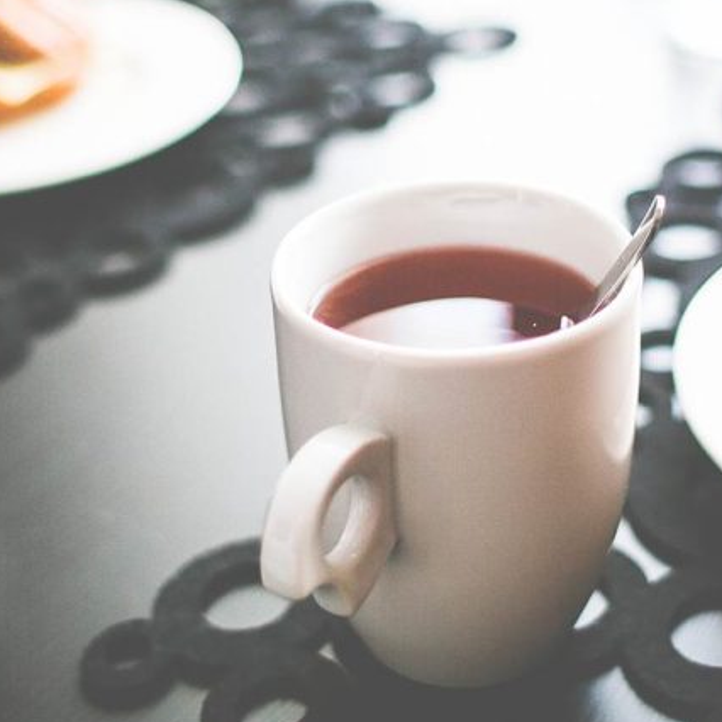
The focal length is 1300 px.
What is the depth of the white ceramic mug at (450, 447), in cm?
38.3
